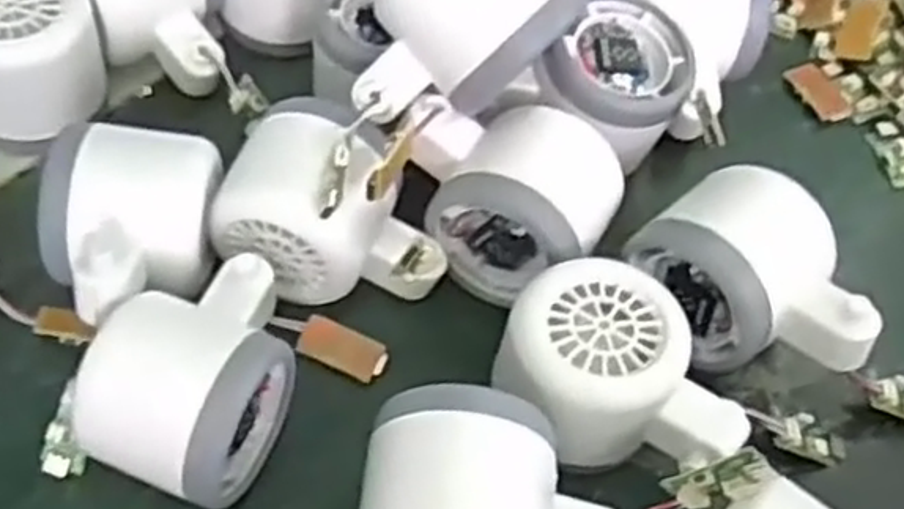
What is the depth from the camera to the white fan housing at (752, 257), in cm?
37.2
